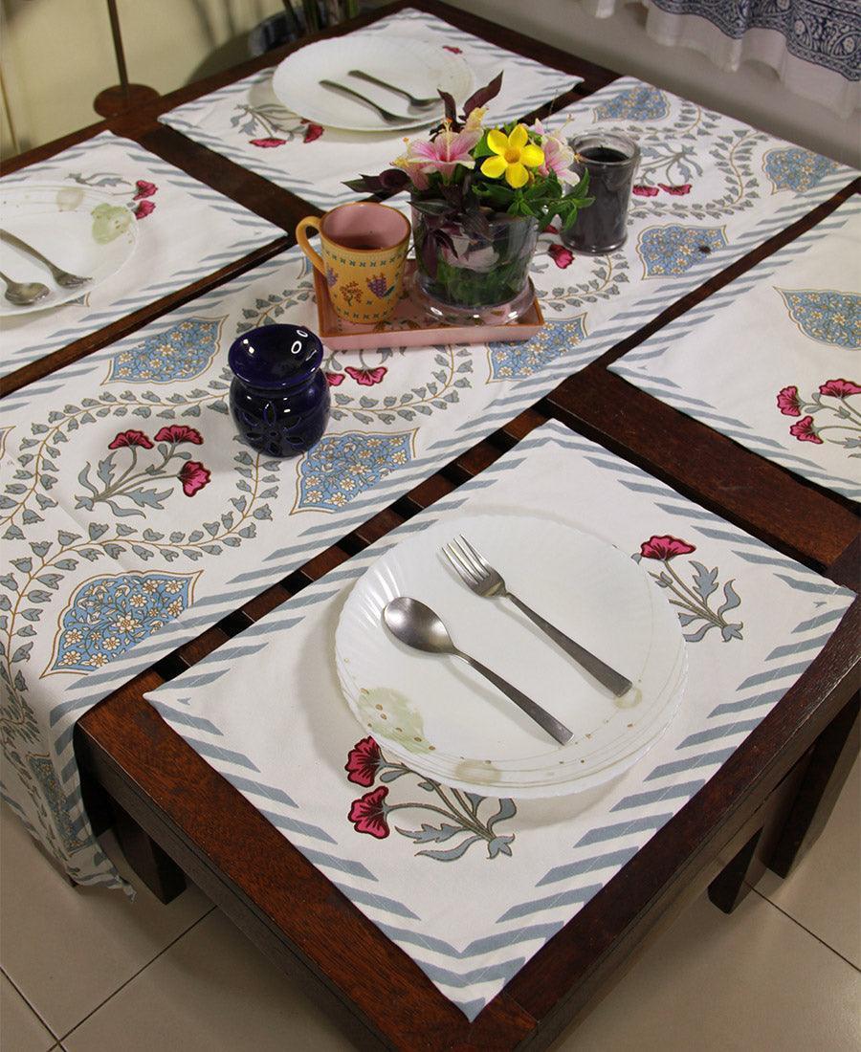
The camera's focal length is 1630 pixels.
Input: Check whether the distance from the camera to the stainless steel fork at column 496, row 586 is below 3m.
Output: yes
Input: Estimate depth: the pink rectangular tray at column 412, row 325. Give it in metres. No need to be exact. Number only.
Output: 1.5
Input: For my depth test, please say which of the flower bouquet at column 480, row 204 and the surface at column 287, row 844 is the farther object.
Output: flower bouquet at column 480, row 204
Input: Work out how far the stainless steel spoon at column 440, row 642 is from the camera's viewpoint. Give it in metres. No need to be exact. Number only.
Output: 1.2
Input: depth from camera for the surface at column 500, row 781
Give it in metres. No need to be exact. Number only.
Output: 1.2
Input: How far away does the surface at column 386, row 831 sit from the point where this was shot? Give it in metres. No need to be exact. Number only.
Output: 1.2
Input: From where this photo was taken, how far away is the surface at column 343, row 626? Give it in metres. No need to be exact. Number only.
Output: 1.3
